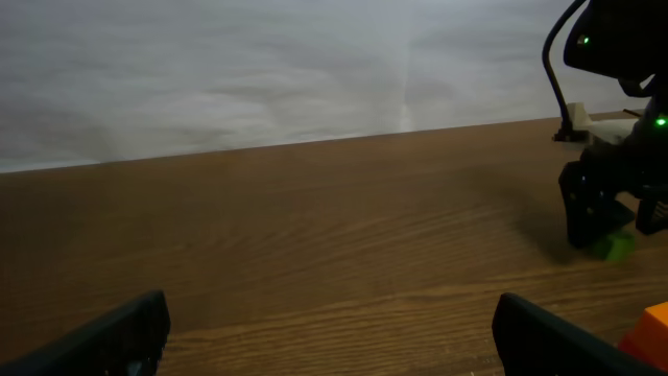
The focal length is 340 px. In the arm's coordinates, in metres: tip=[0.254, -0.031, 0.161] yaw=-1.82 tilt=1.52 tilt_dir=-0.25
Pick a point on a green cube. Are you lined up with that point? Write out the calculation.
Green cube: at (618, 245)
Where the gripper would land if lowered straight down: below the image
Error right in the image ≈ 0.280 m
Error up in the image ≈ 0.218 m
Image right, in the arm's axes = (cos(yaw), sin(yaw)) = (cos(-1.82), sin(-1.82)) = (-0.247, -0.969)
Image up, in the arm's axes = (-sin(yaw), cos(yaw)) = (0.969, -0.247)
Move = error right × image right + error up × image up = 0.280 × (-0.247, -0.969) + 0.218 × (0.969, -0.247) = (0.142, -0.325) m
Goal = tip + move = (0.254, -0.031) + (0.142, -0.325) = (0.396, -0.356) m
Distance to move = √(0.142² + (-0.325)²) = 0.355 m
Lined up (within 0.02 m)? 0.355 ≥ 0.02, so no
